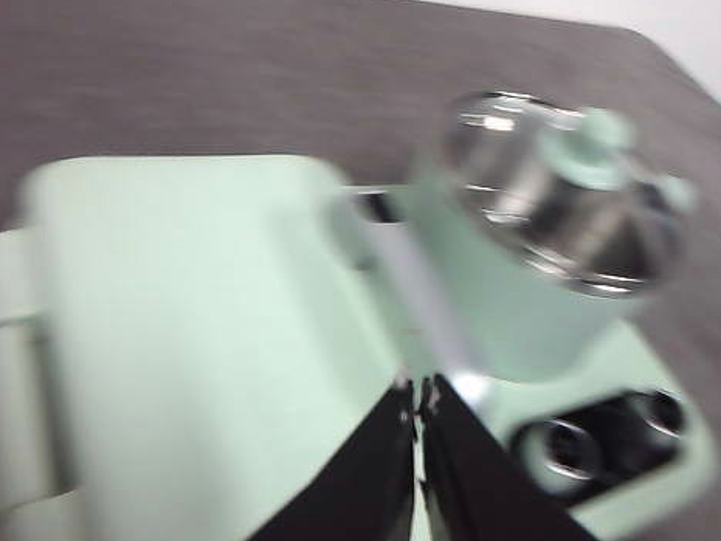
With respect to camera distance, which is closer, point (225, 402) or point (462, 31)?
point (225, 402)

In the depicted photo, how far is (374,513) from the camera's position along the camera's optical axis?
8.2 cm

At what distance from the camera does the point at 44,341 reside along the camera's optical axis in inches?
11.90

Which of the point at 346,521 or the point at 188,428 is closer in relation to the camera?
the point at 346,521

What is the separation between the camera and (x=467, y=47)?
0.807m

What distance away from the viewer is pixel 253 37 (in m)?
0.654

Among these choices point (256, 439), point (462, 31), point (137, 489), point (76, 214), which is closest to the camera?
point (137, 489)

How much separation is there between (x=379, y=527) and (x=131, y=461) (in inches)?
8.10

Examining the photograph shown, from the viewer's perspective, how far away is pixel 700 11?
1.107m

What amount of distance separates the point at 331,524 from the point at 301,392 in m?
0.229

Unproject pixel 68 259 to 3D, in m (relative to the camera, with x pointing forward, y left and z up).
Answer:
(0.315, 0.124, 0.005)

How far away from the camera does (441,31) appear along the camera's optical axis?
0.813m

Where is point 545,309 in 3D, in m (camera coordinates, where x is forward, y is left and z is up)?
(0.354, -0.094, -0.020)

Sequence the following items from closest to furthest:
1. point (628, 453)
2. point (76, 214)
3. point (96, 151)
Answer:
1. point (76, 214)
2. point (628, 453)
3. point (96, 151)

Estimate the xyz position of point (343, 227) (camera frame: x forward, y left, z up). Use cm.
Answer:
(36.0, 0.9, 2.2)

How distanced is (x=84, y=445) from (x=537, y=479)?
0.208 m

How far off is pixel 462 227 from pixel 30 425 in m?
0.205

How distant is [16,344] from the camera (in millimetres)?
297

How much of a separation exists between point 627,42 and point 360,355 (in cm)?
88.1

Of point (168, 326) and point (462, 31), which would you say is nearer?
point (168, 326)

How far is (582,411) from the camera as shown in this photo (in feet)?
1.302

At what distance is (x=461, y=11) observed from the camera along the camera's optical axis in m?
0.875

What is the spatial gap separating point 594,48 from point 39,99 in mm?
734
